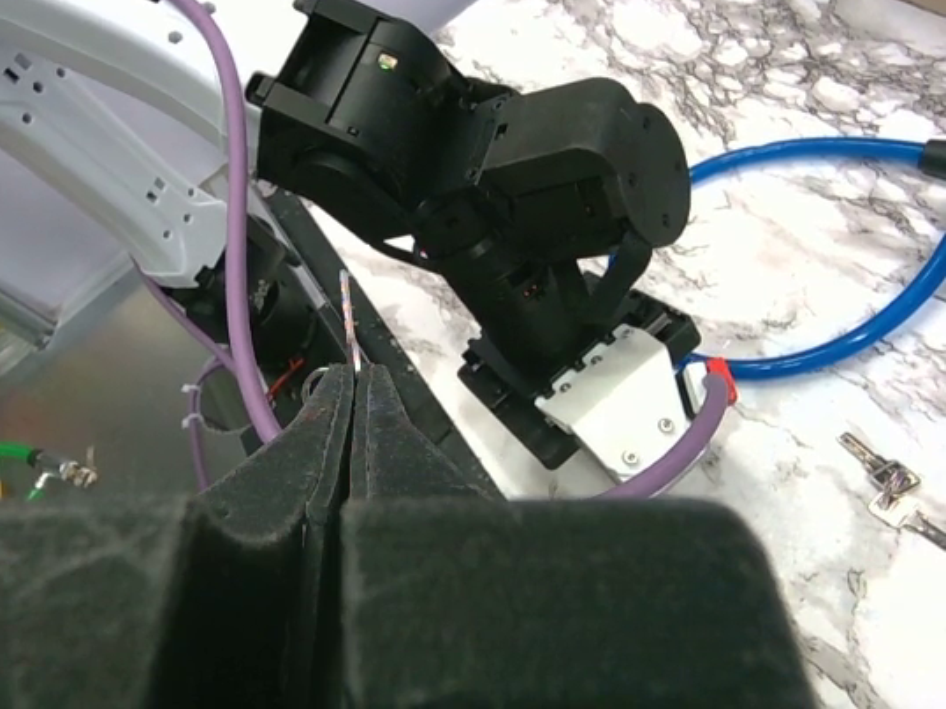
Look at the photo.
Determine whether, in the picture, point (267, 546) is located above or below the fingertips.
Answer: below
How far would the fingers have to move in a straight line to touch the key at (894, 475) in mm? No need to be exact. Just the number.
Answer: 356
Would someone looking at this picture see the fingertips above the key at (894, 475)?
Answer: yes
